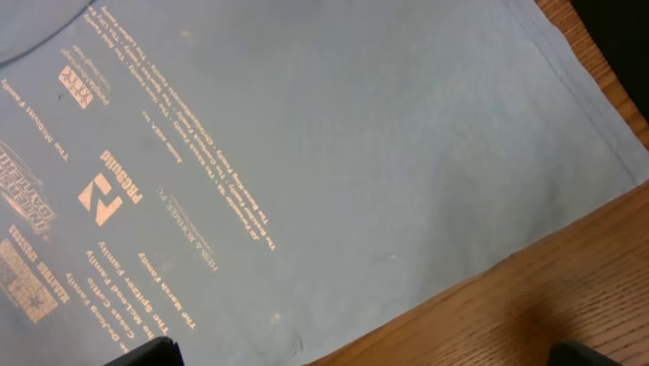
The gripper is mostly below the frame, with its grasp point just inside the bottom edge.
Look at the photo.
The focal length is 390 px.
The fabric at (x=272, y=162) has a depth from the camera of 314 millimetres.
